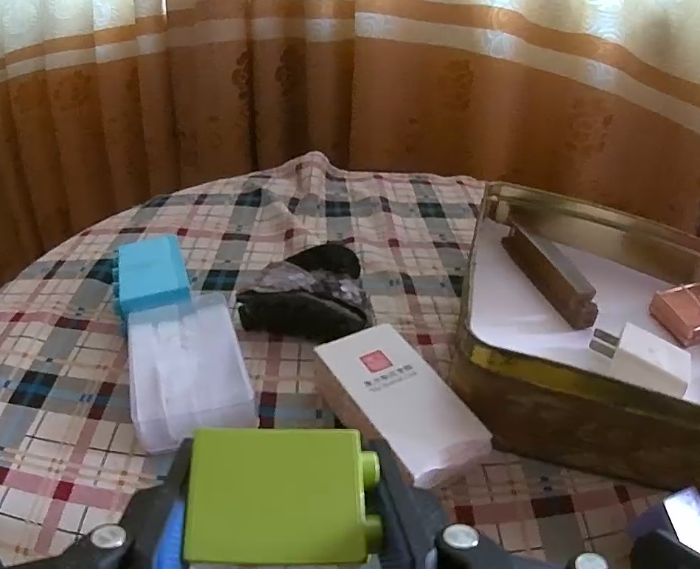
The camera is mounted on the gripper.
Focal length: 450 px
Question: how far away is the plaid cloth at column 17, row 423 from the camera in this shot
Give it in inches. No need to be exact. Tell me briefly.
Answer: Depth: 6 inches.

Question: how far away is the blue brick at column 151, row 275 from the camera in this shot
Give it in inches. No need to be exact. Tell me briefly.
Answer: Depth: 9 inches.

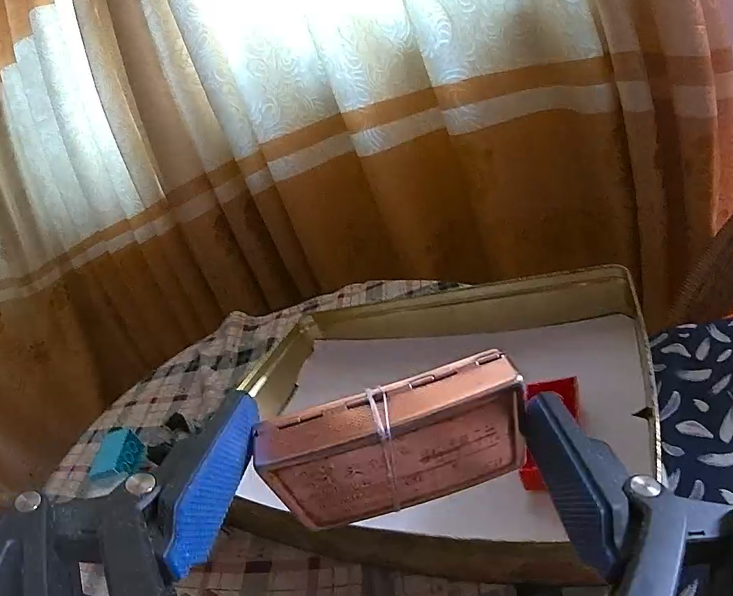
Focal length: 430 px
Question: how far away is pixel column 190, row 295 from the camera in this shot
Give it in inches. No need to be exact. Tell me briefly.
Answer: Depth: 36 inches.

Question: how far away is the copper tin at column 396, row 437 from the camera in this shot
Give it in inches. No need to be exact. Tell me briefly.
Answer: Depth: 4 inches.

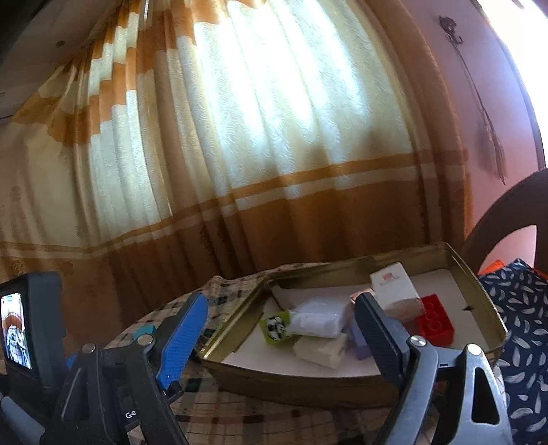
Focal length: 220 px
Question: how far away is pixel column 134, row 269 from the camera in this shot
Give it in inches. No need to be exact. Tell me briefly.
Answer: Depth: 40 inches.

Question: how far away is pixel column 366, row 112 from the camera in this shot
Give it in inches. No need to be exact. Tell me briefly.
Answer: Depth: 20 inches.

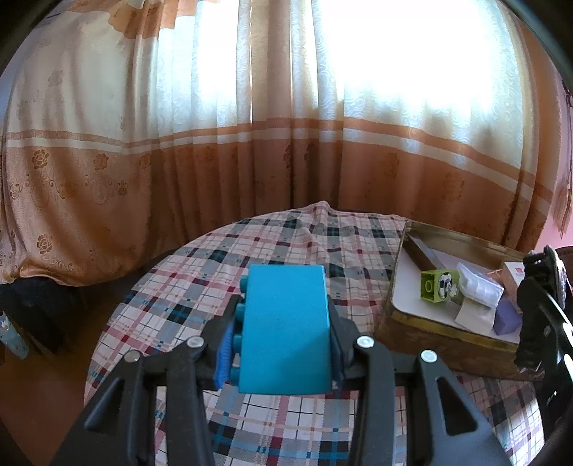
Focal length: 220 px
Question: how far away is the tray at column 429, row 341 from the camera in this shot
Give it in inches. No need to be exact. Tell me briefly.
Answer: Depth: 5 inches.

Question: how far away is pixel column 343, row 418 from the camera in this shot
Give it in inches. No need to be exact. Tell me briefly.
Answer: Depth: 5 inches.

